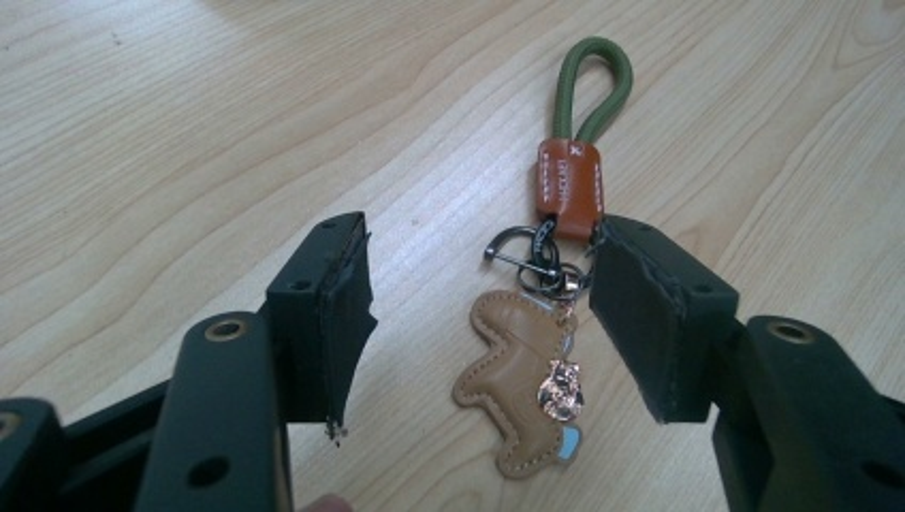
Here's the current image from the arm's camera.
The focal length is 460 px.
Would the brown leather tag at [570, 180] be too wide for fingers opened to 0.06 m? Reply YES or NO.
NO

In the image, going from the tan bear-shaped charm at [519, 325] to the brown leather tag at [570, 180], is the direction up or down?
up

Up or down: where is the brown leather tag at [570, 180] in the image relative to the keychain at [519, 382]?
up

